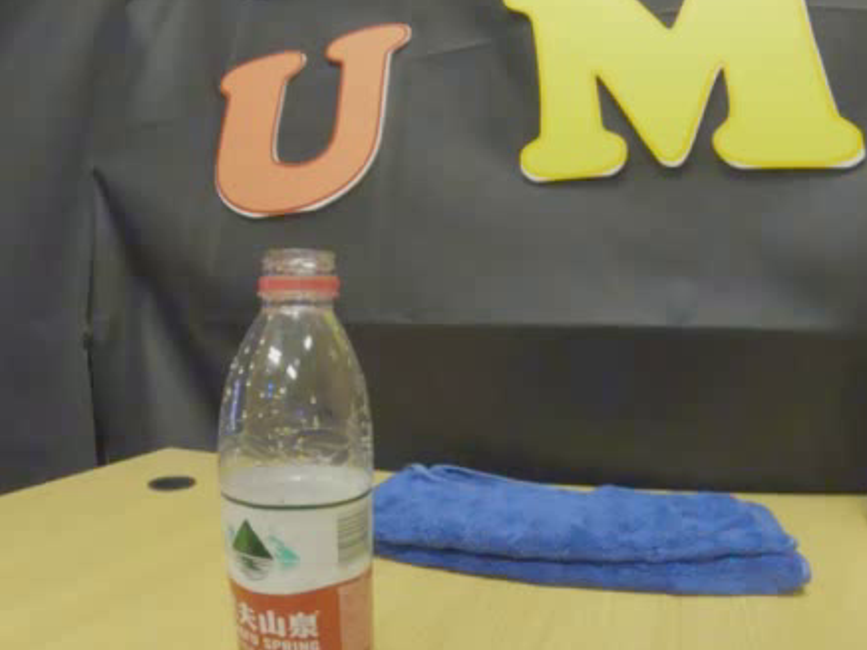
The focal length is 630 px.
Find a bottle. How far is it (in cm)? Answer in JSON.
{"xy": [293, 410], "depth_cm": 22.9}
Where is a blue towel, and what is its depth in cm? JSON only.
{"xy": [698, 543], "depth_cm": 40.5}
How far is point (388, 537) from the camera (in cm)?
48.4
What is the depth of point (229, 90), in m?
0.826
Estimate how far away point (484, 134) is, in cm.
64.5
